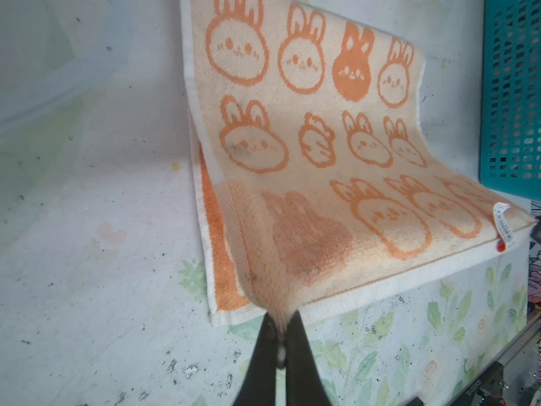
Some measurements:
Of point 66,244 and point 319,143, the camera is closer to point 66,244.
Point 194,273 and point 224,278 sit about 0.9 inches from each other.
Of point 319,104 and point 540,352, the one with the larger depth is point 540,352.
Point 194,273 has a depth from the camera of 7.2 inches.
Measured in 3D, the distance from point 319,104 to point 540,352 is 31.4 inches.
